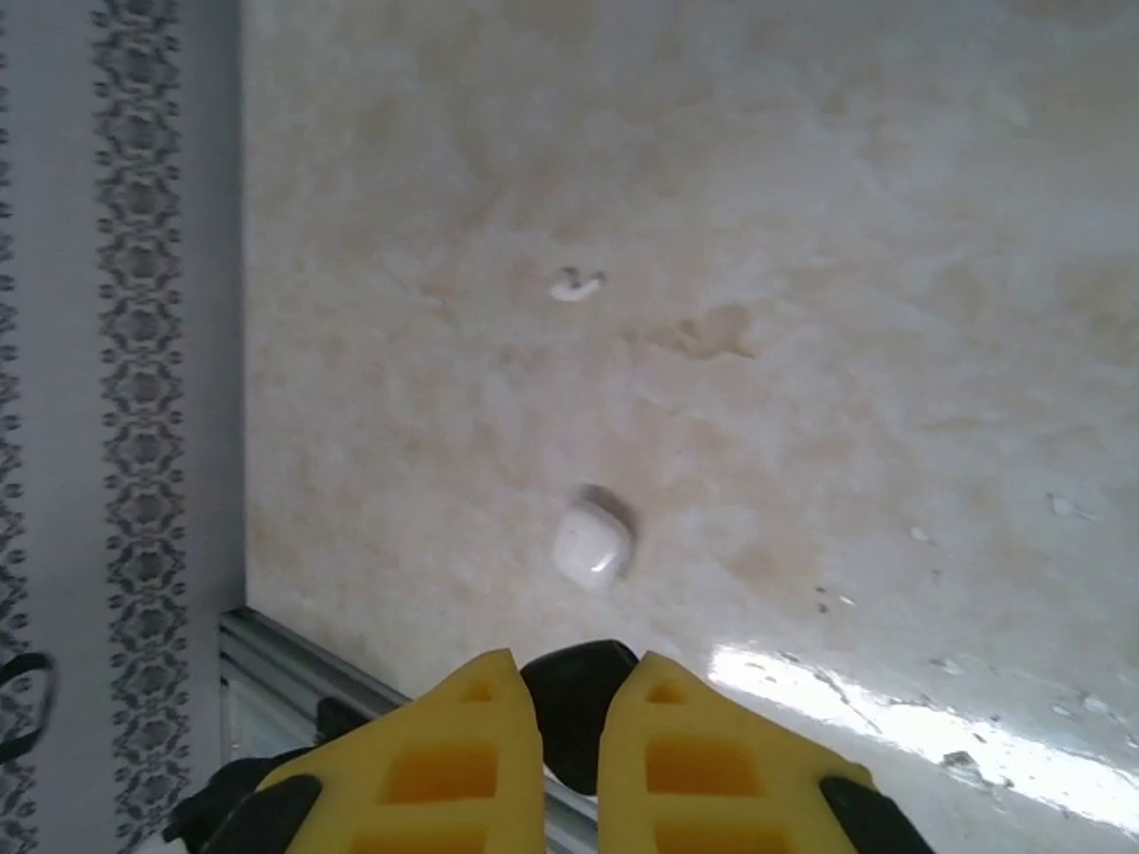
Quick one: is the small glossy white charging case located at (x=591, y=539) under 2.2 centimetres wide? Answer yes or no.
no
Compute the norm of the vector from the tiny white earbud located at (x=573, y=283) to the small black rounded earbud located at (x=573, y=712).
34 centimetres
Give me the range from the camera to the tiny white earbud located at (x=573, y=283).
40 centimetres
camera to the small black rounded earbud located at (x=573, y=712) distance pls
8 centimetres
